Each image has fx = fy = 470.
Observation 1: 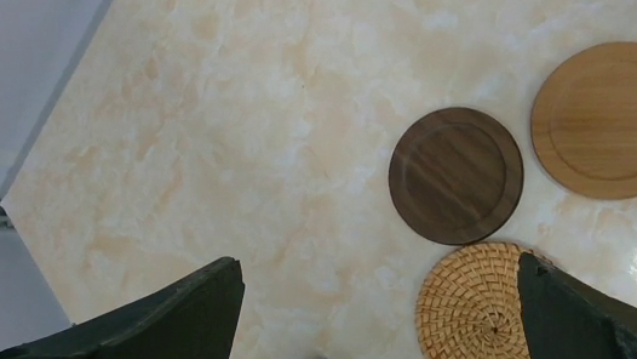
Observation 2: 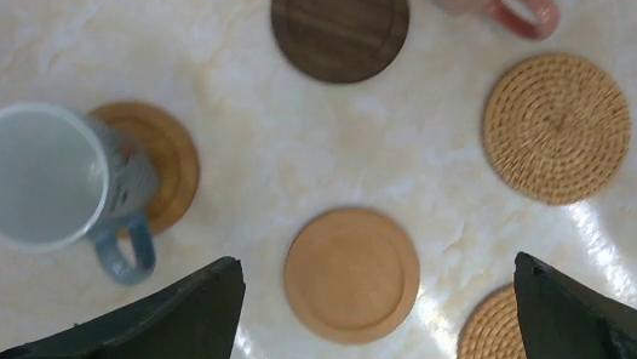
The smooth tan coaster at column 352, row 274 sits 12 inches from the camera.
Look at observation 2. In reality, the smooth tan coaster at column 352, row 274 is 4 inches wide.
